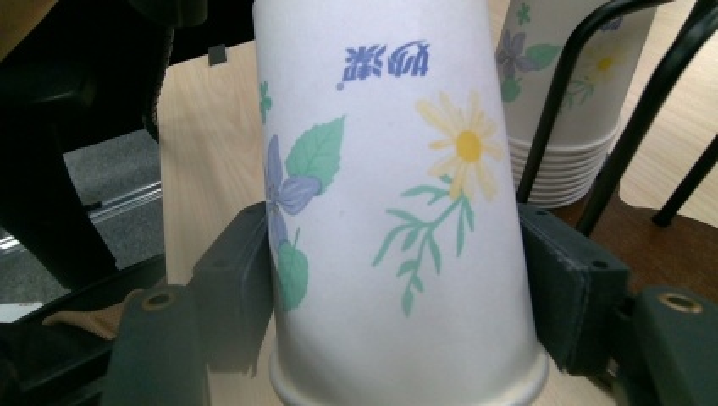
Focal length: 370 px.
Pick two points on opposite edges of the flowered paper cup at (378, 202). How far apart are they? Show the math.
Real size ≈ 4.3 cm
Edges: (268, 207), (514, 196)
Size in the image = √((514 − 268)² + (207 − 196)²) = 246 px
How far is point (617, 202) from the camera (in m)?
0.21
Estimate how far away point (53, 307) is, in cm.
38.7
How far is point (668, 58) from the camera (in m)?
0.11
